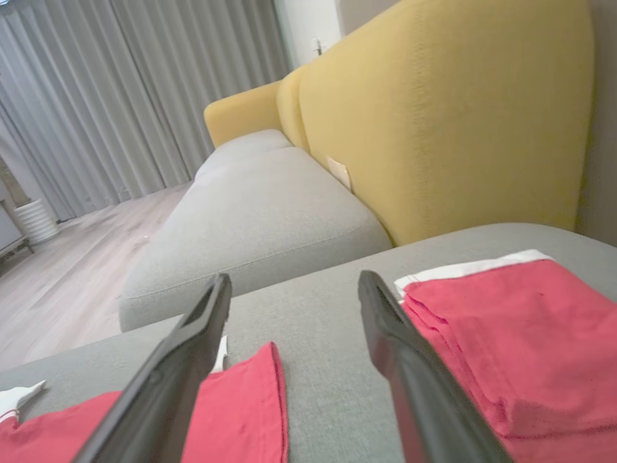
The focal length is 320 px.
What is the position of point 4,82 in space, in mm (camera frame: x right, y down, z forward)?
(-3073, -1521, 3028)

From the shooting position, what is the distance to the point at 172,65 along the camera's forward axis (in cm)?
324.9

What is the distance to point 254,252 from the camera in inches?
23.48

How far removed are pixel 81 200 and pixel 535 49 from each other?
4.241 metres

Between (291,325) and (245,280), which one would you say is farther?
(245,280)

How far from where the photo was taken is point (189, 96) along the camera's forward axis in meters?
3.377

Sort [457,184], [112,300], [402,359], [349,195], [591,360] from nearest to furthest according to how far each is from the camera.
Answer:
[402,359], [591,360], [457,184], [349,195], [112,300]

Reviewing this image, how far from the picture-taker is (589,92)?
1.606ft

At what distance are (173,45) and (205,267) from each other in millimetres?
3434

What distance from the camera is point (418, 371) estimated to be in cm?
7.1

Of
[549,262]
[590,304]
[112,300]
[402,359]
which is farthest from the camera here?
[112,300]

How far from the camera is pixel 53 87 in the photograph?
3120 millimetres

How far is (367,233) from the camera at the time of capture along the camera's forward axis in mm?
617

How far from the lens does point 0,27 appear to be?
288.6 cm

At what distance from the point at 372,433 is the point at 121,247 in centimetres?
221.7

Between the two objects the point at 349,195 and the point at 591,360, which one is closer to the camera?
the point at 591,360

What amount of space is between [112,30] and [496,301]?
4.024 meters

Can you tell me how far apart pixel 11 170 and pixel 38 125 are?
741 millimetres

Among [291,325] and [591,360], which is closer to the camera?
[591,360]

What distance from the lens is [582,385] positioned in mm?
169

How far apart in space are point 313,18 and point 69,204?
3.313 m

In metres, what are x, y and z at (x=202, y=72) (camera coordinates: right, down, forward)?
(-1.096, -1.634, 3.326)

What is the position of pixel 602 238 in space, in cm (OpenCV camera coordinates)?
(50.1, 1.2, 55.1)
